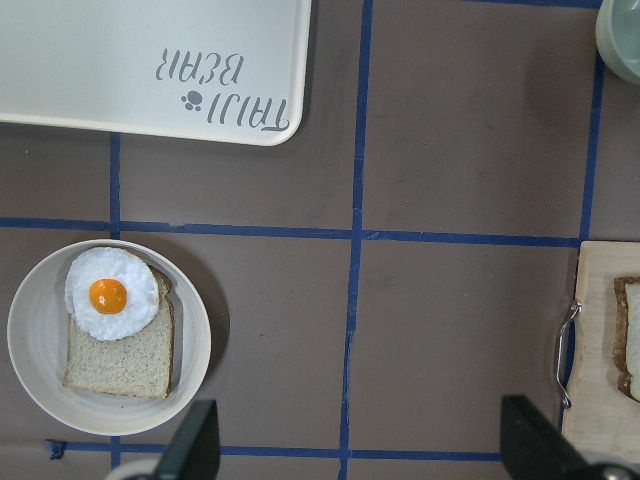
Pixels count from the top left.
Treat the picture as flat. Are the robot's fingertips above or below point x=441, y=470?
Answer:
In the picture, the robot's fingertips are above point x=441, y=470.
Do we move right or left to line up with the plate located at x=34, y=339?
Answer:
In the photo, the plate located at x=34, y=339 is found to the left of the gripper.
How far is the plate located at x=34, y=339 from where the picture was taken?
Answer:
The plate located at x=34, y=339 appears at a camera distance of 0.464 meters.
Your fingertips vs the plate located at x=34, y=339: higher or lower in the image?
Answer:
The fingertips are lower in the image.
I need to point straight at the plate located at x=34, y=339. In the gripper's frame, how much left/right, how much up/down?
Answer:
The in-plane displacement from the gripper axis to the plate located at x=34, y=339 amounts to 0.301 meters to the left and 0.075 meters down.
